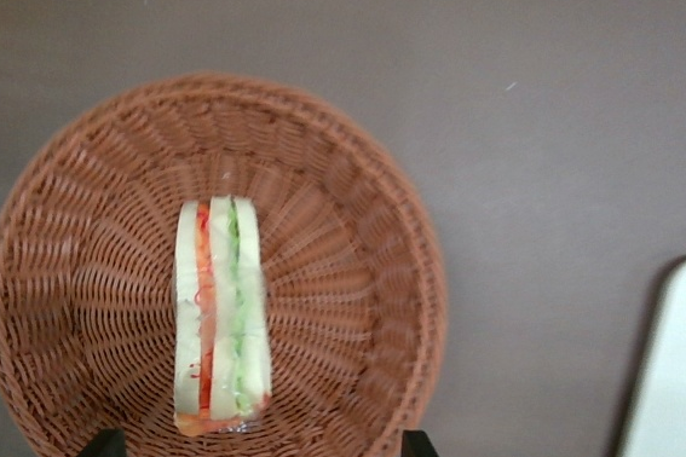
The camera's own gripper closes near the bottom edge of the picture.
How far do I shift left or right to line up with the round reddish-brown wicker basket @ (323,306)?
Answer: Right: 2.8 centimeters
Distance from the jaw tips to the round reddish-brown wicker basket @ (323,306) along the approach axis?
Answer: Approx. 17.1 centimeters
